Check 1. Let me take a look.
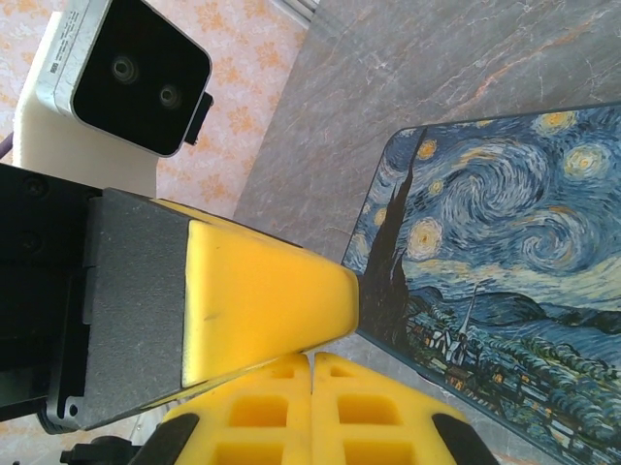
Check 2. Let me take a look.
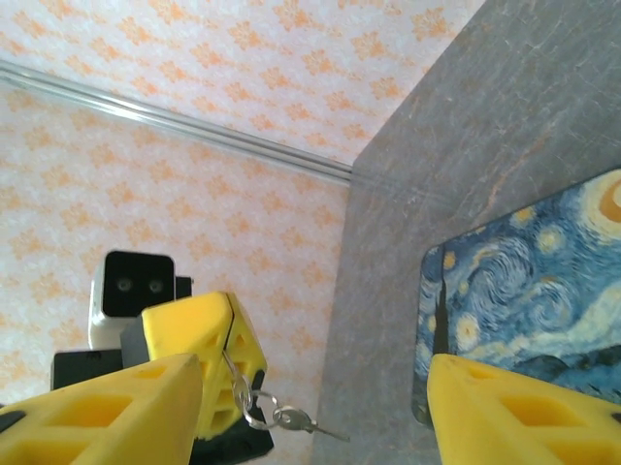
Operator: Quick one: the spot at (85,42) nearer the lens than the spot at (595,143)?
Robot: nope
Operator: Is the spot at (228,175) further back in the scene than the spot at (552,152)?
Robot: yep
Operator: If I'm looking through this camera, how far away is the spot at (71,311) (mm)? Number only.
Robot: 687
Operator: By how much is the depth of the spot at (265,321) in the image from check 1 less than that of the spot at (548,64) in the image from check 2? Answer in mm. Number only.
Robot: 249
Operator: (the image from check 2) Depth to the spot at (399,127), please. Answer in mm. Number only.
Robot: 644
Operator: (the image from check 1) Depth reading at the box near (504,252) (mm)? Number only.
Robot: 157
